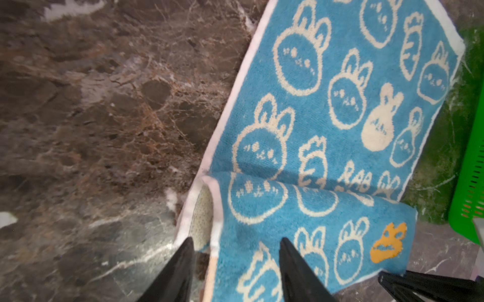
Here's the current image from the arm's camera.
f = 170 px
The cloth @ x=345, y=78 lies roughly 0.163 meters from the fingertips.
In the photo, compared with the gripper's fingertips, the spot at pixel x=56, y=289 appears lower.
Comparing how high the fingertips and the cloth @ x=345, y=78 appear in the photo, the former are lower.
